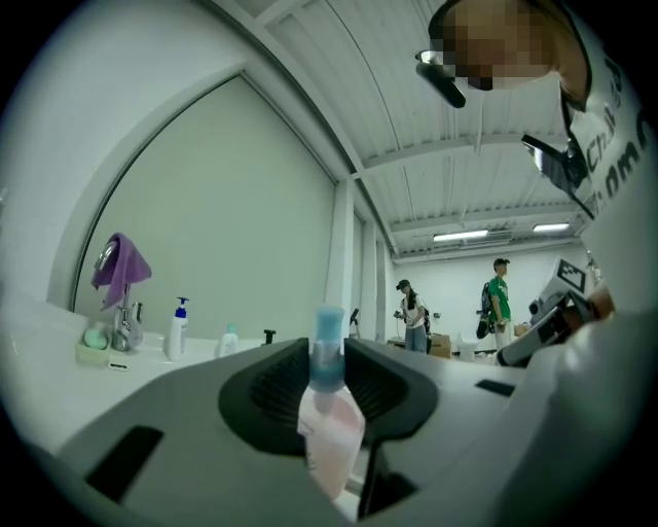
camera range to the spot at pixel (282, 195) (meters) = 1.05
d(the spot at pixel (408, 199), the spot at pixel (372, 214)) (meters) = 0.69
the spot at pixel (445, 229) depth (meters) = 2.70
measured depth of the spot at pixel (193, 268) (meters) = 0.55
real distance the spot at pixel (392, 303) to the spot at pixel (282, 195) (meters) = 3.60
